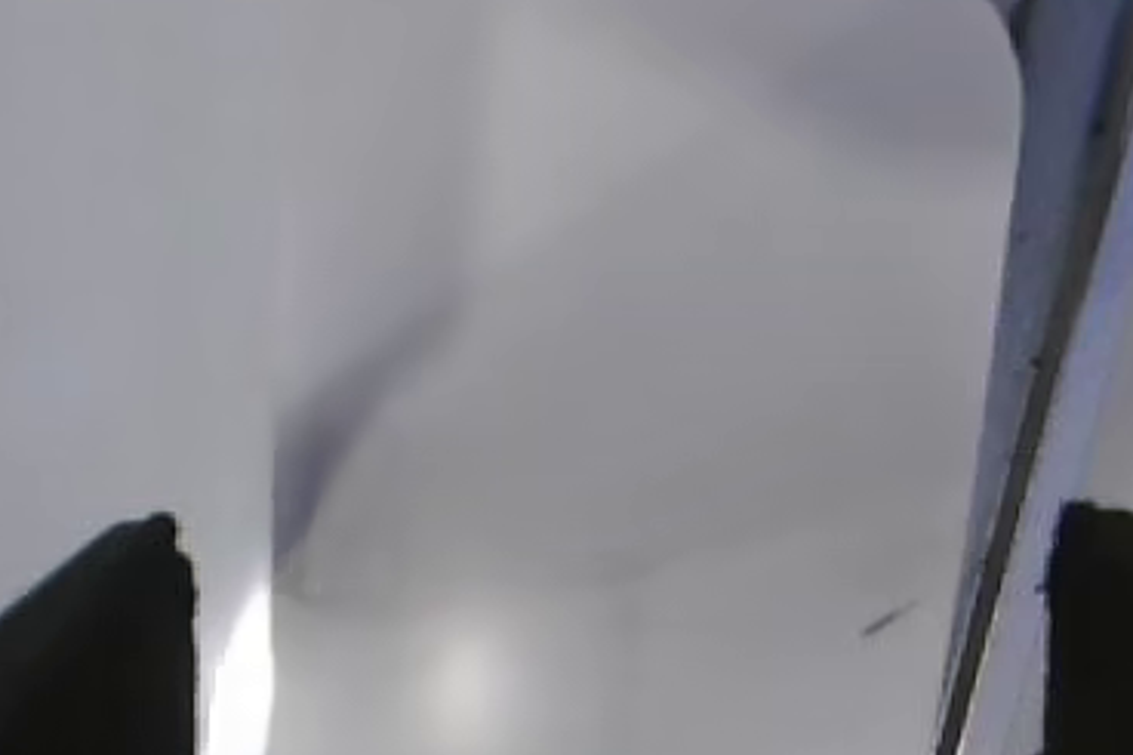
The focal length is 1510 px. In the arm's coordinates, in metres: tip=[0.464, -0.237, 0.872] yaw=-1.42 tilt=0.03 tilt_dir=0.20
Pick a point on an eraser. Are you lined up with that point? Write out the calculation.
Eraser: pixel (635, 537)
Spot straight below the gripper: (607, 487)
Gap right in the picture ≈ 0.003 m
Gap up in the picture ≈ -0.006 m
Picture right, in the arm's axes = (cos(yaw), sin(yaw)) = (cos(-1.42), sin(-1.42)) = (0.150, -0.989)
Picture up, in the arm's axes = (-sin(yaw), cos(yaw)) = (0.989, 0.150)
Move = gap right · picture right + gap up · picture up = 0.003 · (0.150, -0.989) + (-0.006) · (0.989, 0.150) = (-0.005, -0.004) m
New position = tip + move = (0.464, -0.237) + (-0.005, -0.004) = (0.459, -0.241) m
Distance to move = √((-0.005)² + (-0.004)²) = 0.006 m
Lined up (within 0.02 m)? 0.006 < 0.02, so yes
